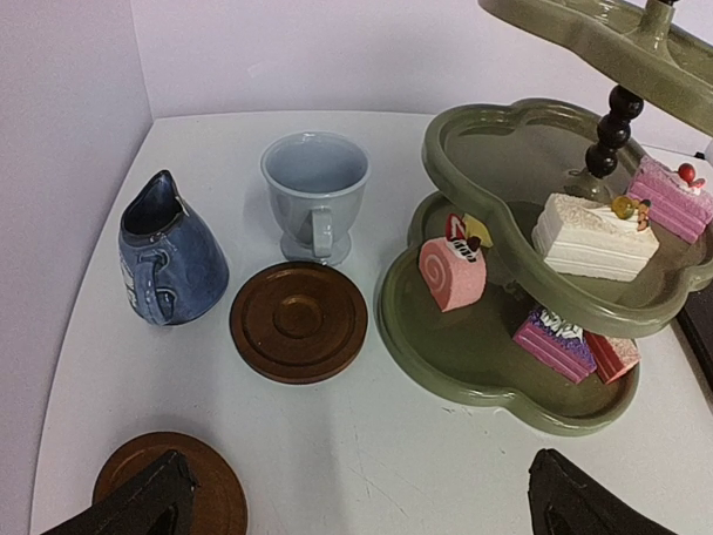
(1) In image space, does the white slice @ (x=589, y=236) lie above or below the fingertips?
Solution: Above
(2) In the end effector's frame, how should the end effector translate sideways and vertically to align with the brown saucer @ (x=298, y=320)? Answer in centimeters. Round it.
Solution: left 5 / down 8
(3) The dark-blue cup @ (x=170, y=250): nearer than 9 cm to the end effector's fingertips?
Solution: No
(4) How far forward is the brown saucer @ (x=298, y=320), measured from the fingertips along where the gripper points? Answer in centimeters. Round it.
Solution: 20
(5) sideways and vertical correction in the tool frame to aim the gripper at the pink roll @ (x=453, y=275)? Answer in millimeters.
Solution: right 70 / down 47
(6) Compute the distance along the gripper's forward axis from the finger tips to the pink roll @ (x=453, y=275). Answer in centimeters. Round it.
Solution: 22
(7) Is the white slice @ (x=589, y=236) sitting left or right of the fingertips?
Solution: right
